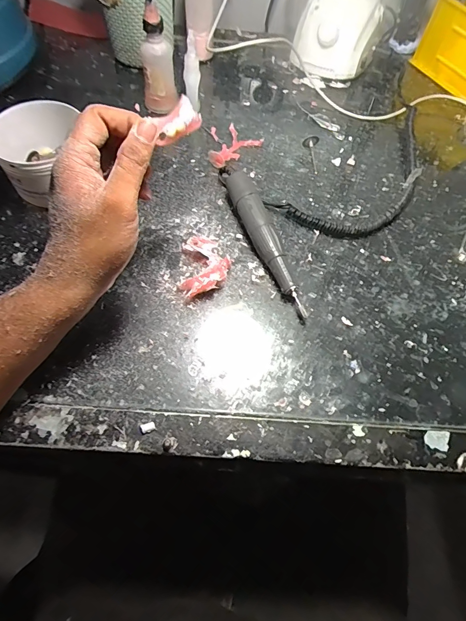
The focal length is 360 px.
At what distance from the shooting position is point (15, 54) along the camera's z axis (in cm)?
47.9

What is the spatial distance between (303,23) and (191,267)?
409mm

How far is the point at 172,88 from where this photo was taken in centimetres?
45.4

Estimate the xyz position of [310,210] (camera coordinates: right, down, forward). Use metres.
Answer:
(0.086, -0.112, 0.406)

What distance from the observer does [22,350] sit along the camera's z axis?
0.25 meters

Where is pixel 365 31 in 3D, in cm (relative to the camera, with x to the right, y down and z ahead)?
(17.6, -37.2, 48.3)

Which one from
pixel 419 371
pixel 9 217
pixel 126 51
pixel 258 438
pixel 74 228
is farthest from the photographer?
pixel 126 51

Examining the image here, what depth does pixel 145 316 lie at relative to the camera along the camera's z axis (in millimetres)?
335

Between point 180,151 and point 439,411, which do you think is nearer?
point 439,411

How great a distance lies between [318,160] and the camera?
1.456 feet

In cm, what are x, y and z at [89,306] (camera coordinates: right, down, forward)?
(-10.9, -0.3, 27.4)

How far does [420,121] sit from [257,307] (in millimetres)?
378

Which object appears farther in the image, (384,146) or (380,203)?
(384,146)

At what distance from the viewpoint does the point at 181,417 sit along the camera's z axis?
0.30 m

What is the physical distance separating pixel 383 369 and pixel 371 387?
0.02 m

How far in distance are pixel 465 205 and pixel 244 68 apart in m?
0.36

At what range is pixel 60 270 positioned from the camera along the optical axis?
0.25 m

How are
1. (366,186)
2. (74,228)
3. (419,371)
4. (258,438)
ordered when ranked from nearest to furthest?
(74,228) → (258,438) → (419,371) → (366,186)

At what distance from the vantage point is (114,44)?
491 mm

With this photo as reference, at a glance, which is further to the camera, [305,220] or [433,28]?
[433,28]

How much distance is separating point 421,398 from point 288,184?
26.8 centimetres

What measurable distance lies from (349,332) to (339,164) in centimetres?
22.6

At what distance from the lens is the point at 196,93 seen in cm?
45.0
